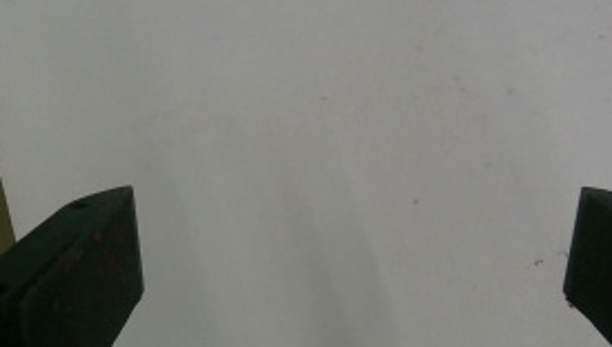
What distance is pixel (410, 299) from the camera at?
20.0cm.
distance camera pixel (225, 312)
Roughly 19.9cm.
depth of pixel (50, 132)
Its depth is about 21.0cm.
